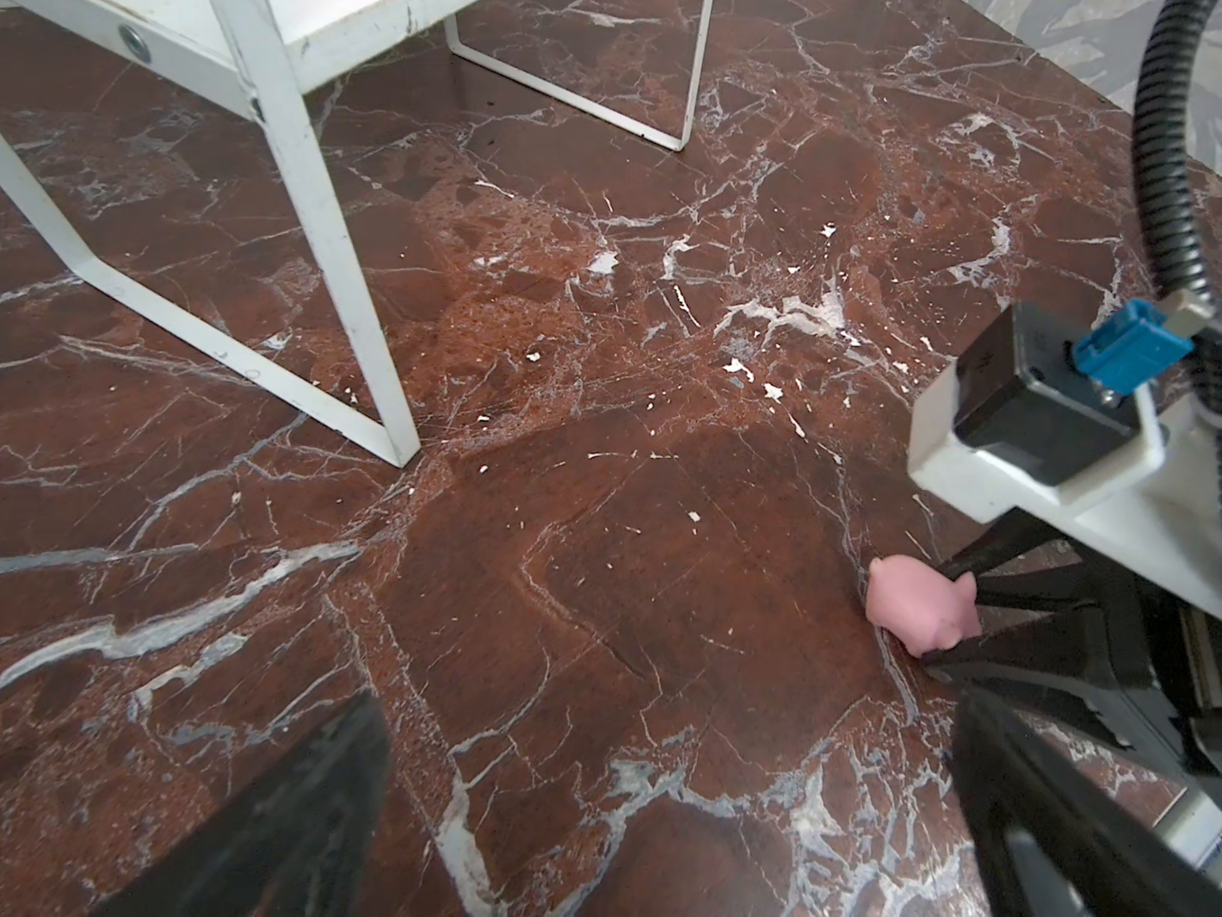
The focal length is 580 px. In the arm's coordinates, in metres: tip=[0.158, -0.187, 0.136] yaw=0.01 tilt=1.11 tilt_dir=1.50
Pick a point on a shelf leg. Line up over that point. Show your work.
Shelf leg: at (311, 152)
Spot straight below the gripper: (604, 801)
Offset right in the picture ≈ -0.092 m
Offset up in the picture ≈ 0.121 m
Picture right, in the arm's axes = (cos(yaw), sin(yaw)) = (cos(0.01), sin(0.01)) = (1.000, 0.010)
Picture up, in the arm's axes = (-sin(yaw), cos(yaw)) = (-0.010, 1.000)
Move = offset right × picture right + offset up × picture up = -0.092 × (1.000, 0.010) + 0.121 × (-0.010, 1.000) = (-0.093, 0.120) m
Goal = tip + move = (0.158, -0.187) + (-0.093, 0.120) = (0.065, -0.067) m
Length of the move = √((-0.093)² + 0.120²) = 0.152 m
Lined up before moving (within 0.02 m)? 0.152 ≥ 0.02, so no
